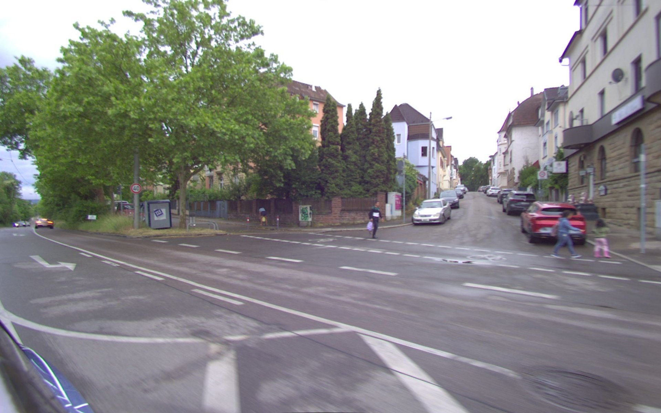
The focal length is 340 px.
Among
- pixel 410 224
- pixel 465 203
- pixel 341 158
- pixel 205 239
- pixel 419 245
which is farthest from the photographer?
pixel 465 203

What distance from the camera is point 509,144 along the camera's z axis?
212ft

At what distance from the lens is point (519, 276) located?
5844 centimetres

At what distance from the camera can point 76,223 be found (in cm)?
3277

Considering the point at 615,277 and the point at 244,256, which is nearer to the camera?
the point at 615,277

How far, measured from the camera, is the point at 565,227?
10297mm

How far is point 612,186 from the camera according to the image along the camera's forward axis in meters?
17.5

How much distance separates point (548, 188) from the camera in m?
32.6

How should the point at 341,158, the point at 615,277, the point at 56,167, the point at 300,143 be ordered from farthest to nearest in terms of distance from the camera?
the point at 56,167 > the point at 341,158 > the point at 300,143 > the point at 615,277

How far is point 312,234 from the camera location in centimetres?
1813

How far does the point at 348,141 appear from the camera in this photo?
22702 mm

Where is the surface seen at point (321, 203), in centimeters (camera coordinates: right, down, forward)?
(-27, -10, 2213)

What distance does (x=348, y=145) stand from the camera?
74.3 feet

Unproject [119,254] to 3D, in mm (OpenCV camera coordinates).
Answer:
(-7134, 1643, 11913)

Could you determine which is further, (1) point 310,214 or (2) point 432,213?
(1) point 310,214

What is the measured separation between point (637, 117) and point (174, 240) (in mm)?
21422

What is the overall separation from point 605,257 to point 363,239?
8562 millimetres

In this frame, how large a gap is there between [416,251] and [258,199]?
20.6 meters

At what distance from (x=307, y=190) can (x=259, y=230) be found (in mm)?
4102

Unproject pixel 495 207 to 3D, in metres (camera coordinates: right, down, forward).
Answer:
(15.30, 0.18, 30.92)

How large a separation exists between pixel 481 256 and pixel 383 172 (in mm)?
12626

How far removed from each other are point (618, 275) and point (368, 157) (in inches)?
631

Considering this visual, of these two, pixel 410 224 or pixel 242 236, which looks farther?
pixel 410 224
